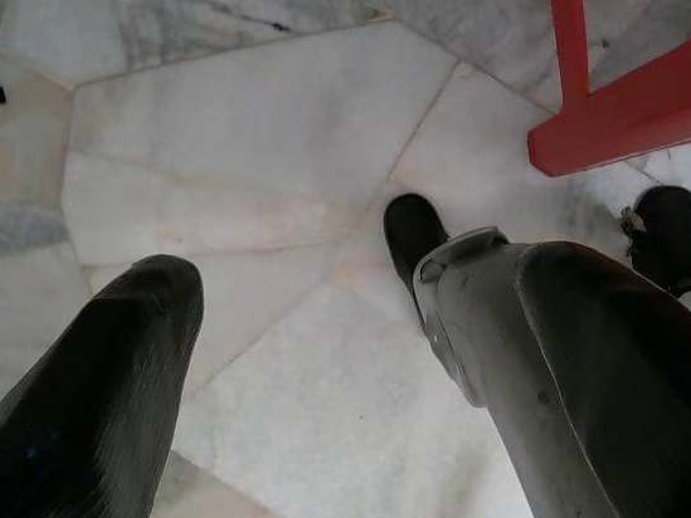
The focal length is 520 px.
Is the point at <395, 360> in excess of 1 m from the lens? no
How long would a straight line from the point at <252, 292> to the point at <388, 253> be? 0.178 m
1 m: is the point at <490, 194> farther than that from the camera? no
